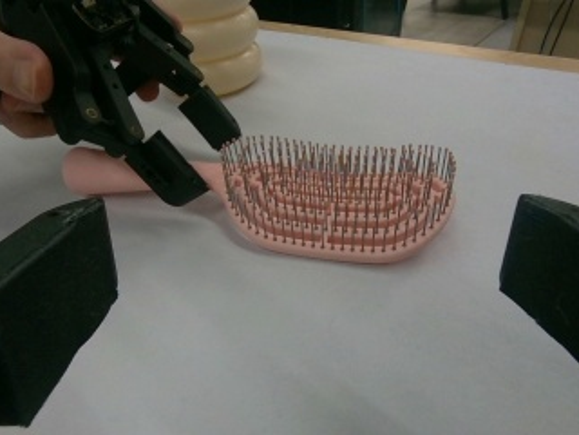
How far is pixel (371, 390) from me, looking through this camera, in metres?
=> 0.144 m
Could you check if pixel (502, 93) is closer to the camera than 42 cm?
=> yes
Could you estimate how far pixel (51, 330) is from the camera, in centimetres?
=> 6.7 cm
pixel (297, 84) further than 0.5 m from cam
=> no
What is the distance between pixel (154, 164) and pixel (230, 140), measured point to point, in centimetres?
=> 7.2 cm
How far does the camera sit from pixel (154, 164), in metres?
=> 0.199 m
